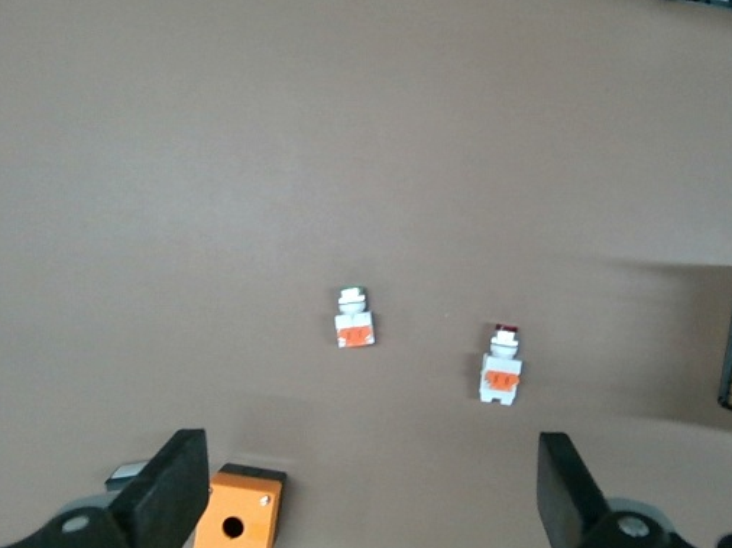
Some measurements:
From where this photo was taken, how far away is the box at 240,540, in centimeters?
57.3 centimeters.
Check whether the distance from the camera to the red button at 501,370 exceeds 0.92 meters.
No.
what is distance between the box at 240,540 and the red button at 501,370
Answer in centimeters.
31.1 centimeters.
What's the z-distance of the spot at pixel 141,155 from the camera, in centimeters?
64.2 centimeters.
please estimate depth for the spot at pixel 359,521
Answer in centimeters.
62.6 centimeters.
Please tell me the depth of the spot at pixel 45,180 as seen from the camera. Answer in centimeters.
64.8 centimeters.
